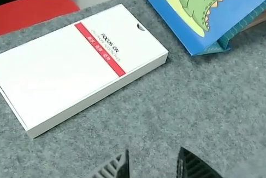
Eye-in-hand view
Input: More than 200 mm wide: is that true of the white box at [74, 67]? Write 1 for yes and 0 for no.
Output: 0
Input: How long is the white box at [74, 67] in actual size? Answer in millimeters. A rough figure will do. Just the number.
Output: 179
Input: Range to the white box at [74, 67]? Answer in millimeters. A rough figure will do. Just the number.
Output: 267
